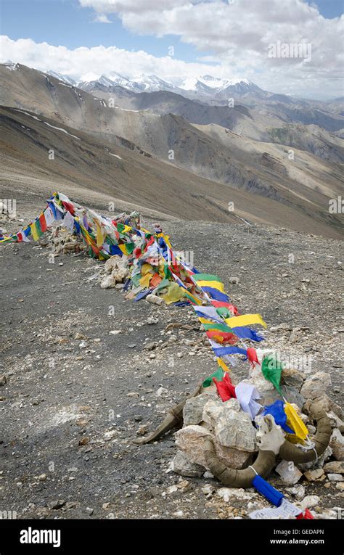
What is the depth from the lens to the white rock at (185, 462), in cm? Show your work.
Opposite edges: (172, 459), (203, 475)
True size parallel to the image plane ≈ 36.0 cm
Apparent size = sqrt((203 - 172)^2 + (475 - 459)^2) = 35 px
Focal length ≈ 460 px
Distance = focal length * true size / apparent size = 460 * 36.0 / 35 = 473.1 cm
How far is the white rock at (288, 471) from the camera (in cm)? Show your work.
Opposite edges: (279, 463), (297, 482)
True size parallel to the image plane ≈ 26.9 cm
Apparent size = sqrt((297 - 279)^2 + (482 - 463)^2) = 26 px
Distance = focal length * true size / apparent size = 460 * 26.9 / 26 = 475.9 cm
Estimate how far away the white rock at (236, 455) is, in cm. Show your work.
Opposite edges: (214, 447), (252, 457)
True size parallel to the image plane ≈ 39.6 cm
Apparent size = sqrt((252 - 214)^2 + (457 - 447)^2) = 39 px
Distance = focal length * true size / apparent size = 460 * 39.6 / 39 = 467.1 cm
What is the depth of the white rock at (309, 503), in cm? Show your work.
Opposite edges: (300, 502), (319, 502)
True size parallel to the image plane ≈ 17.5 cm
Apparent size = 319 - 300 = 19 px
Distance = focal length * true size / apparent size = 460 * 17.5 / 19 = 423.7 cm
